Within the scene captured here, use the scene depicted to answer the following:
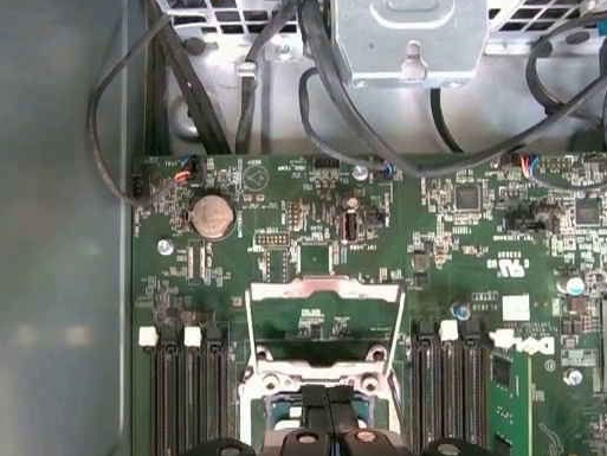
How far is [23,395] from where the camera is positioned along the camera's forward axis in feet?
0.47

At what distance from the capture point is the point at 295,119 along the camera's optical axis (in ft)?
0.80

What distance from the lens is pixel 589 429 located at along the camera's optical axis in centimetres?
22.4

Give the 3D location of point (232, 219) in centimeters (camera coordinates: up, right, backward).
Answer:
(0.4, -3.3, -22.2)

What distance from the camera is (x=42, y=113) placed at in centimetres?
15.5

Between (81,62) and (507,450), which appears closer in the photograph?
(81,62)

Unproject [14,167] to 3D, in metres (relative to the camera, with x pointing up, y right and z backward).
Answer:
(0.018, -0.087, -0.140)

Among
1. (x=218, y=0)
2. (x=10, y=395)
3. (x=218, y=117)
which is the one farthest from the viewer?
(x=218, y=117)

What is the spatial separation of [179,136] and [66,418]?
14.0 cm

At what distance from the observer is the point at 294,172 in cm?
22.8

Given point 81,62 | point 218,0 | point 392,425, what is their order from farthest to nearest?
point 392,425, point 218,0, point 81,62

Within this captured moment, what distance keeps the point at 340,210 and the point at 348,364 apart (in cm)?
7.2

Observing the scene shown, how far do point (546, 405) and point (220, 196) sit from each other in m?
0.18

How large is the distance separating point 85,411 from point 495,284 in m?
0.19

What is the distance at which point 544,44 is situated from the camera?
22.1cm

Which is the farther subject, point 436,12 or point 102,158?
point 102,158

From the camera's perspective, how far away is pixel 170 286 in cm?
22.7

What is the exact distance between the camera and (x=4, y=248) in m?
0.13

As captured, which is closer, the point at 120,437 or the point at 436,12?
the point at 436,12

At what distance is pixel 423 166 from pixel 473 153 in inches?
1.07

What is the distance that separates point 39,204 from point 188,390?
0.380ft

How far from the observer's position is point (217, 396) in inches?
8.71

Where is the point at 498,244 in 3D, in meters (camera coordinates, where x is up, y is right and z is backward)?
(-0.008, 0.094, -0.227)
